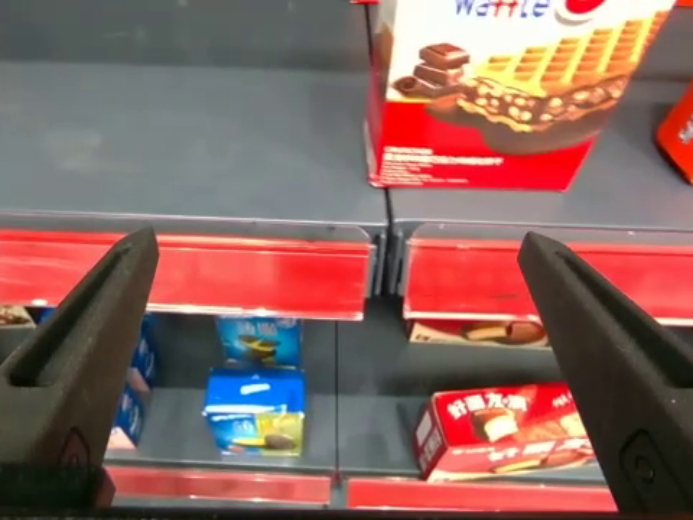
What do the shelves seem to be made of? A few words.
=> Grey painted metal
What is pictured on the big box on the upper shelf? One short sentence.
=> It shows chocolate pieces and a waffle-grid wafer dipped in chocolate.
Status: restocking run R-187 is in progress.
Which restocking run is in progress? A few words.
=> Run R-187
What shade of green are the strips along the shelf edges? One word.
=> Red
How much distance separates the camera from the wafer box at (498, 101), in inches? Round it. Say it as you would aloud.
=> Eight inches.
